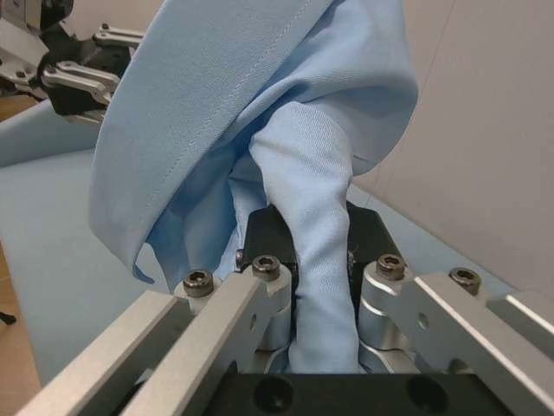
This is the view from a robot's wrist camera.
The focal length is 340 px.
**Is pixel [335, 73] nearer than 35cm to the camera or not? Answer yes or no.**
yes

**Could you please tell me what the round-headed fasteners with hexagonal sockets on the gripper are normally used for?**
Fastening parts together

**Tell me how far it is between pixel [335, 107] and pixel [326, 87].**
Estimated: 1cm.

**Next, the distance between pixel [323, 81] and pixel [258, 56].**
Around 3cm.

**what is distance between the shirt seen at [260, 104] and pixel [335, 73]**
Around 4cm.

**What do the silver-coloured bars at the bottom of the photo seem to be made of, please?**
They seem to be made of metal.

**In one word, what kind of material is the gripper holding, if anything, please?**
Fabric

